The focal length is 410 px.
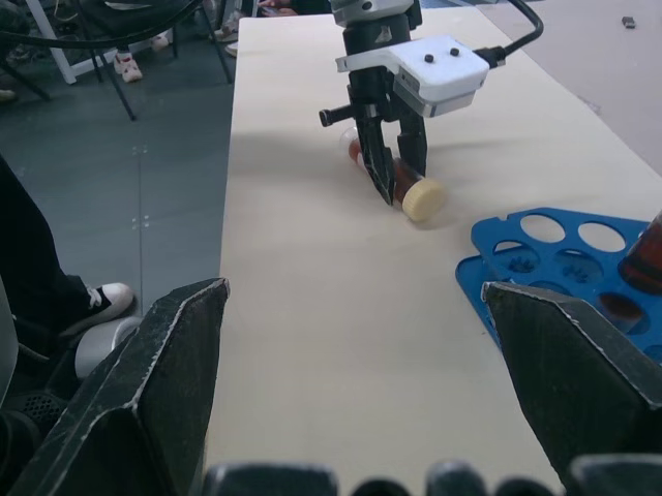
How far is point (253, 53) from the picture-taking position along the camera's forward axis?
56.0cm

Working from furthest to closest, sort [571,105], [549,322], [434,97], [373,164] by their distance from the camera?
[571,105] → [373,164] → [434,97] → [549,322]

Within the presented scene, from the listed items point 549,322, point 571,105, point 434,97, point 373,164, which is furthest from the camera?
point 571,105

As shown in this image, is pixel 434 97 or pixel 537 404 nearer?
pixel 537 404

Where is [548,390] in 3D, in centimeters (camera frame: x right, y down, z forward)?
(4.1, 2.7, 7.6)

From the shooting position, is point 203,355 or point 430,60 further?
point 430,60

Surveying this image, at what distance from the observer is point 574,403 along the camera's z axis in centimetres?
6.9

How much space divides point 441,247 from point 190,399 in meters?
0.256

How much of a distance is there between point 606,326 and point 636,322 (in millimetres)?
199

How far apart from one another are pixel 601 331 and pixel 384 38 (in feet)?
0.870

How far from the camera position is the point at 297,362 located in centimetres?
24.1

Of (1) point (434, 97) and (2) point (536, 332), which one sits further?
(1) point (434, 97)

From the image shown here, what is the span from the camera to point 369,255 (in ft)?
0.976

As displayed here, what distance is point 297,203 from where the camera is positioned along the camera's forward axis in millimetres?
338

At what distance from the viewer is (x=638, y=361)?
0.062m

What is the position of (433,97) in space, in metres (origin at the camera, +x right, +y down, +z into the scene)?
(0.064, -0.089, 0.241)

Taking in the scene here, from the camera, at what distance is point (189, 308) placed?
0.247 ft

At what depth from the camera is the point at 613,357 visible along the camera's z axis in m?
0.062

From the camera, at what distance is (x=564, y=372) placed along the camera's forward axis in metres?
0.071

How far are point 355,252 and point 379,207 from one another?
54mm

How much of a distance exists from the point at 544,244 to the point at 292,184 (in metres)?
0.201

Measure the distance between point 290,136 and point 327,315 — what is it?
0.215 meters

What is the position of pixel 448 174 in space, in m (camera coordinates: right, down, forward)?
(0.106, -0.064, 0.356)
